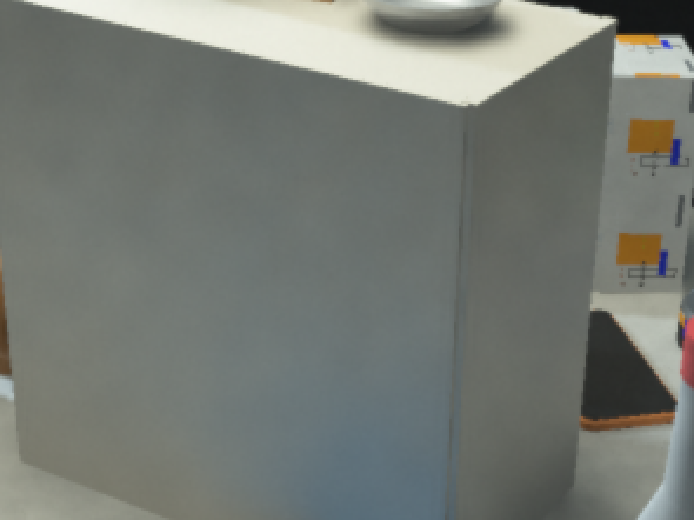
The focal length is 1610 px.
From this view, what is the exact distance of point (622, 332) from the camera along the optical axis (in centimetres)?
113.7

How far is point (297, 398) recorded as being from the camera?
2.796ft

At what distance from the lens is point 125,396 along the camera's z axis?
92.4 centimetres

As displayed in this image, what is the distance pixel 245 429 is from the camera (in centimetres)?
88.2

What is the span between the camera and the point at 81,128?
2.836 ft

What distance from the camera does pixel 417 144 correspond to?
2.461ft

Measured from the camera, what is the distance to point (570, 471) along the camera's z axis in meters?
0.966

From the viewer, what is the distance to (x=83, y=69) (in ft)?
2.781

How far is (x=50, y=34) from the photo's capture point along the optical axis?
851 millimetres
